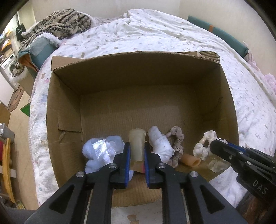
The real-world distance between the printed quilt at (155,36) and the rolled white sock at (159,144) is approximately 66.0 cm.
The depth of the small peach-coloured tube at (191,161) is 16.3 cm.
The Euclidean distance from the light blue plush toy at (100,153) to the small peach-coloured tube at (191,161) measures 15.4 cm.
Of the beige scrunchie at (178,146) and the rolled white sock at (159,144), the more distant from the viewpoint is the beige scrunchie.
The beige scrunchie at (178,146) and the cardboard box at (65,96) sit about 22.1 cm from each other.
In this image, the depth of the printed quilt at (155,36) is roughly 51.6 cm.
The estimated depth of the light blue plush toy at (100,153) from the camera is 13.2 cm.
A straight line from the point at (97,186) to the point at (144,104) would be 17.9 cm long.
